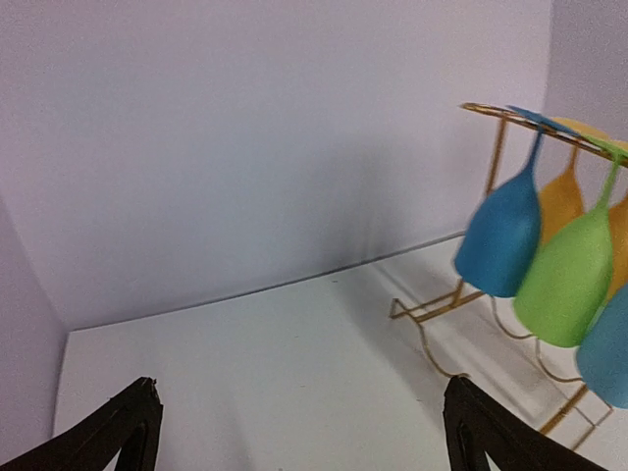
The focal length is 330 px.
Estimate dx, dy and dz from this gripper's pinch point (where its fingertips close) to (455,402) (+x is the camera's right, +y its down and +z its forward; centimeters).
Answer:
(4.6, 0.0, -0.8)

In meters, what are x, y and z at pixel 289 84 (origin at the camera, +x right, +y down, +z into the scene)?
(-0.022, -0.210, 0.455)

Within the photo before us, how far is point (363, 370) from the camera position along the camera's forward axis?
430 mm

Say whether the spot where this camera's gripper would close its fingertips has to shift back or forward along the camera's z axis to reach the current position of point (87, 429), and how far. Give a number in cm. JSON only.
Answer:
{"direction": "back", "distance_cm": 3.4}

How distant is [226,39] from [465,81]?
0.460 m

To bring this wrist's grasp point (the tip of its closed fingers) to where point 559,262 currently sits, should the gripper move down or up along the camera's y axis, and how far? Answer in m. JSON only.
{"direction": "up", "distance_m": 0.025}

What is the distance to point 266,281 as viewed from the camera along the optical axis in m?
0.600

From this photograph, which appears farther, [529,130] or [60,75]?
[529,130]

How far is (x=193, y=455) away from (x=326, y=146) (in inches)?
18.85

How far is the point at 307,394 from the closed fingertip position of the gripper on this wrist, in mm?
344

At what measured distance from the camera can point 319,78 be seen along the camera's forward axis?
1.531 ft

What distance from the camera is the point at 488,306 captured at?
517mm

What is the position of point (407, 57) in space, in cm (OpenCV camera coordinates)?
(17.5, -29.4, 50.0)

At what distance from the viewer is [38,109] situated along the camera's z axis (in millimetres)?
327

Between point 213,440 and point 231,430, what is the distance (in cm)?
2.6

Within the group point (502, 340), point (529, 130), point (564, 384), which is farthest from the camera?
point (529, 130)

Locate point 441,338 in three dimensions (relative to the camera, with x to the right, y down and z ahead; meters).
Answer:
(0.210, 0.167, 0.469)

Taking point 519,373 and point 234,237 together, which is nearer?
point 519,373

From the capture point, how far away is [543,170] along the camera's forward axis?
0.744 metres

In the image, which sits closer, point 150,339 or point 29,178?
point 29,178

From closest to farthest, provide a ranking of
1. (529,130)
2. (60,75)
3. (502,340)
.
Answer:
(60,75) < (502,340) < (529,130)

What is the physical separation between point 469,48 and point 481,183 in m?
0.318

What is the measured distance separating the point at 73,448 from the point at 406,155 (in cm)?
62.2

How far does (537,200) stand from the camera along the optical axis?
265mm

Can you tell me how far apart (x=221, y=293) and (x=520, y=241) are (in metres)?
0.477

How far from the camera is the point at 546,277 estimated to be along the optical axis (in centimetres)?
23.6

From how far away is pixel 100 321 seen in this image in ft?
1.650
